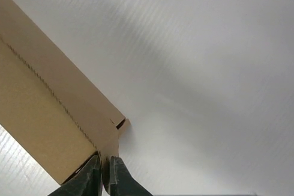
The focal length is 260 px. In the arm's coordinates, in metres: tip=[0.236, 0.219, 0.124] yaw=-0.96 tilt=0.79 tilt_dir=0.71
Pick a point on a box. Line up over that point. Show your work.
Box: at (19, 88)
Spot straight below the gripper: (122, 138)
Gap right in the picture ≈ -0.056 m
Gap up in the picture ≈ 0.043 m
Picture right, in the arm's axes = (cos(yaw), sin(yaw)) = (cos(-0.96), sin(-0.96)) = (0.574, -0.819)
Picture up, in the arm's axes = (-sin(yaw), cos(yaw)) = (0.819, 0.574)
Move = gap right * picture right + gap up * picture up = -0.056 * (0.574, -0.819) + 0.043 * (0.819, 0.574) = (0.003, 0.071) m
Target = tip + move = (0.236, 0.219) + (0.003, 0.071) = (0.239, 0.290) m
Length of the move = sqrt(0.003^2 + 0.071^2) = 0.071 m
Lined up before moving (within 0.02 m)? 0.071 >= 0.02, so no
